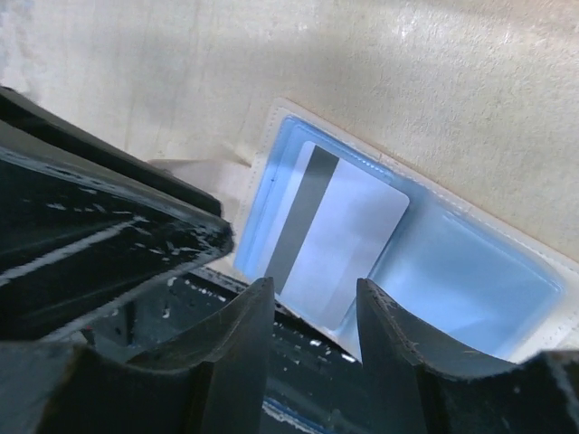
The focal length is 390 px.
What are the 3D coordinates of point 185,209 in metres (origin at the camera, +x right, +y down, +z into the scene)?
(-0.033, -0.002, 0.128)

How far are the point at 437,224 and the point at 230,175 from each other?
0.114 metres

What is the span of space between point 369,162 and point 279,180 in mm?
51

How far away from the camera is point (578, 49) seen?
4.84 inches

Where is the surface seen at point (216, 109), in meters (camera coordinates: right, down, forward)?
(-0.038, -0.056, 0.211)

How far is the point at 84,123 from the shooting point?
0.899 ft

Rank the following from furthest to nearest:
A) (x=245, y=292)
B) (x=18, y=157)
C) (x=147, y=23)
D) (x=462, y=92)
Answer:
(x=147, y=23)
(x=462, y=92)
(x=245, y=292)
(x=18, y=157)

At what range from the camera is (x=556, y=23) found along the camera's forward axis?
0.408 ft

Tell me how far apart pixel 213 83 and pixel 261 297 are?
5.25 inches

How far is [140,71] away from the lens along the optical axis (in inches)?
9.14

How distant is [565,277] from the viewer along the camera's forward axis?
0.144 m

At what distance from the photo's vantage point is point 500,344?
0.166 metres

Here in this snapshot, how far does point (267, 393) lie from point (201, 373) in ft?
0.691

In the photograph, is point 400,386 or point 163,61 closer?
point 400,386

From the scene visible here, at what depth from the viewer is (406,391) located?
6.5 cm

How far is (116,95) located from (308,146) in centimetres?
13.9

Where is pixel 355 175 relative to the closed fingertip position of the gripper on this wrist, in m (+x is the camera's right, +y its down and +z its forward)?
(0.020, -0.046, 0.024)

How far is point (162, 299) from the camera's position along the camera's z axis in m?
0.282

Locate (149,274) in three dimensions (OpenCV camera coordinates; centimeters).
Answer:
(-4.5, 1.9, 13.1)

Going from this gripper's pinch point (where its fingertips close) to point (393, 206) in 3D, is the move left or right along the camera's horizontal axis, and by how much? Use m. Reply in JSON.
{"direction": "right", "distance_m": 0.036}

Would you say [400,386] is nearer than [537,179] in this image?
Yes

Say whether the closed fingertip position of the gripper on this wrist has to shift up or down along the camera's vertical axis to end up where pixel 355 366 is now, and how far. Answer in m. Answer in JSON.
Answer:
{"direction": "down", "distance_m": 0.053}

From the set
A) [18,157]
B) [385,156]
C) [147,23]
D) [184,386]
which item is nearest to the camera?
[184,386]

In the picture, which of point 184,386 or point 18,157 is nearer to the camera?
point 184,386

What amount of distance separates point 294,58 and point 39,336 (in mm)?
143

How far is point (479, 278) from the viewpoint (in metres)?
0.161

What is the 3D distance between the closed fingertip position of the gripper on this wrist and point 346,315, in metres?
0.062
